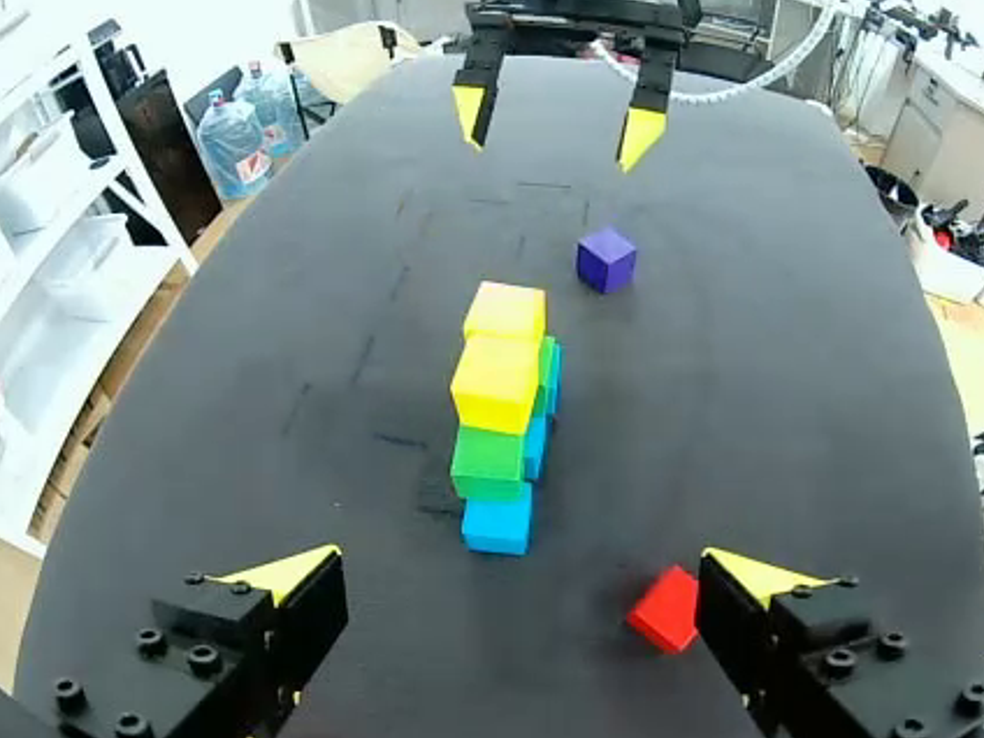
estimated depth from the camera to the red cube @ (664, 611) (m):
0.196
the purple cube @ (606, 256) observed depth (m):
0.323
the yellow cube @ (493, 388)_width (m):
0.034
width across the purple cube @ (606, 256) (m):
0.041
